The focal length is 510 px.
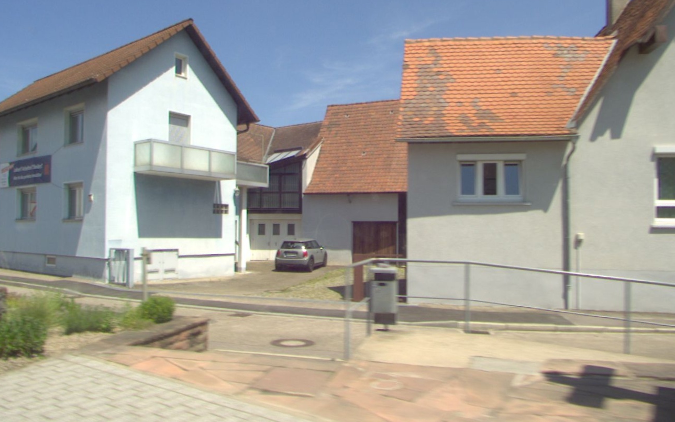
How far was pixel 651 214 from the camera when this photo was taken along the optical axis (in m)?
12.4

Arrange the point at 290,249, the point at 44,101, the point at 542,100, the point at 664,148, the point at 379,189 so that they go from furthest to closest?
the point at 379,189 → the point at 290,249 → the point at 44,101 → the point at 542,100 → the point at 664,148

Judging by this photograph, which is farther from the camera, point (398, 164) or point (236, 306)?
point (398, 164)

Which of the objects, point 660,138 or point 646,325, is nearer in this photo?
point 646,325

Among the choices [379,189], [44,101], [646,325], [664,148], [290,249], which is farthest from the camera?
[379,189]

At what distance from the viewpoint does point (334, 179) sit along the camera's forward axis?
1081 inches

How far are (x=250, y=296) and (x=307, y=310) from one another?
2.49m

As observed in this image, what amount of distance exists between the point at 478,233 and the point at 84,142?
13527mm

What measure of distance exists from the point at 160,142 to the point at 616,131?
44.2 ft

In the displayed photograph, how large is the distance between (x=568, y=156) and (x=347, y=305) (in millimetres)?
6479

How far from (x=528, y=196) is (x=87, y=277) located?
14273 mm

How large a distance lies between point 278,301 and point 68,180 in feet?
33.4

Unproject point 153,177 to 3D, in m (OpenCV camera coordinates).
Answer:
(-6.48, -1.15, 18.04)

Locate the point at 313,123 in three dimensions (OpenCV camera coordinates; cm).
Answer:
(-160, -551, 3363)

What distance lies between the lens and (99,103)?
17233 millimetres

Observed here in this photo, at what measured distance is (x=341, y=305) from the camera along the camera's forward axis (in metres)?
12.8

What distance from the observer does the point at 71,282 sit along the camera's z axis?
638 inches

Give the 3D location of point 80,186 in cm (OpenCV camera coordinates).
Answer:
(-927, -84, 1840)

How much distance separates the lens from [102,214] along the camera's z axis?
16806 millimetres

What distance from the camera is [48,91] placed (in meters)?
19.5

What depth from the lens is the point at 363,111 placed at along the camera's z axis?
30.1 metres

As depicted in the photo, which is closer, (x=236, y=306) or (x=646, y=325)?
(x=646, y=325)

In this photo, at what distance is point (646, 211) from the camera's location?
12462mm
